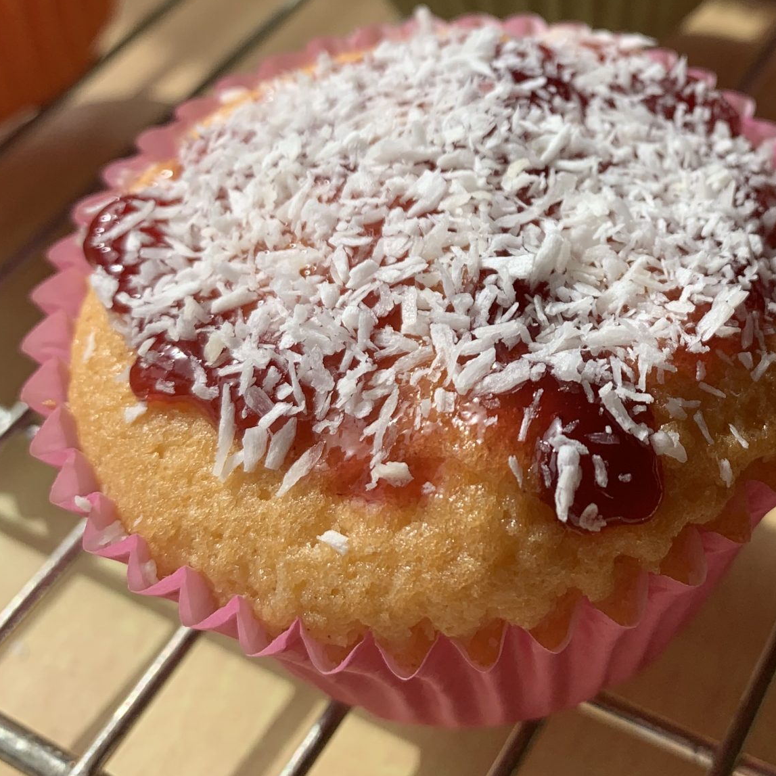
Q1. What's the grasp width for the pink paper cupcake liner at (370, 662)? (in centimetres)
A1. 6.4 cm.

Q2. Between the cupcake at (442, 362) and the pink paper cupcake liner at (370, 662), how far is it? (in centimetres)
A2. 2.6 cm.

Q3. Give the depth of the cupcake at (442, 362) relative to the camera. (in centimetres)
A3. 16.0 cm.

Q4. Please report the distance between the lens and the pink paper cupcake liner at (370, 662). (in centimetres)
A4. 15.8 cm.

